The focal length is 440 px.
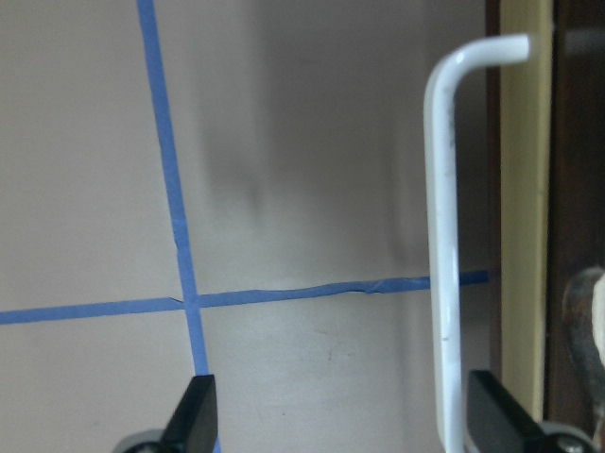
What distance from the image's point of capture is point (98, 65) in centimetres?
27.3

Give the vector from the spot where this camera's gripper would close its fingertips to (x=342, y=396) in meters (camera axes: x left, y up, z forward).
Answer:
(-0.016, -0.072, 0.176)

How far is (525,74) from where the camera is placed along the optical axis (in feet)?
0.48

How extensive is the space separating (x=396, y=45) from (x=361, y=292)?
0.17 metres

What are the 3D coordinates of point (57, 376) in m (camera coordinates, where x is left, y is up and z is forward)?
(0.182, -0.109, 0.320)

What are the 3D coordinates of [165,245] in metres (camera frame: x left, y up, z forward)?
(0.096, -0.012, 0.302)

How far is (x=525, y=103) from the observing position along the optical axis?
0.15 metres

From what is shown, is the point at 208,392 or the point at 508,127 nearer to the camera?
the point at 208,392

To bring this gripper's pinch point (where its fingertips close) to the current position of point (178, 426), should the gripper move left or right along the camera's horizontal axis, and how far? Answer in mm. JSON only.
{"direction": "left", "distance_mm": 46}

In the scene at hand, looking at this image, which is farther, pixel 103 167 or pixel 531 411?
pixel 103 167

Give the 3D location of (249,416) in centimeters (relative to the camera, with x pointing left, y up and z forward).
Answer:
(4.3, -14.5, 33.6)

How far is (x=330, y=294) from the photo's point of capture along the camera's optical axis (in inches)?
12.50

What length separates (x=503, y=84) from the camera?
0.531 ft

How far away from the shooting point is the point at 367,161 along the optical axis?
297mm

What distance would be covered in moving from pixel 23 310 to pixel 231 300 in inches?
5.73

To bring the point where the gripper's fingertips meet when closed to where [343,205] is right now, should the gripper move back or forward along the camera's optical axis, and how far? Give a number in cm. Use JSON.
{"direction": "forward", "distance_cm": 14.3}

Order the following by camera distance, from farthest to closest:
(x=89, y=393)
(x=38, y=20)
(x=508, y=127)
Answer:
(x=89, y=393)
(x=38, y=20)
(x=508, y=127)

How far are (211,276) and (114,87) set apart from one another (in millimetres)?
139

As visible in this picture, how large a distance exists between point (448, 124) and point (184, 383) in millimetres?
274

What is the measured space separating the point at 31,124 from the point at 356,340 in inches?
10.44

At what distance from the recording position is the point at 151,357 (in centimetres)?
32.1

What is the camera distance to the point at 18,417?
326 millimetres

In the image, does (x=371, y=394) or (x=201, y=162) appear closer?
(x=201, y=162)

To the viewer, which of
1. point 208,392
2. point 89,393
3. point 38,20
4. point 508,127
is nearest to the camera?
point 208,392

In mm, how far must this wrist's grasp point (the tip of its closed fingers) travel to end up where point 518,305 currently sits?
76

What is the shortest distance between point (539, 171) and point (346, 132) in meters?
0.16

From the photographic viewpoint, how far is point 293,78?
0.28 m
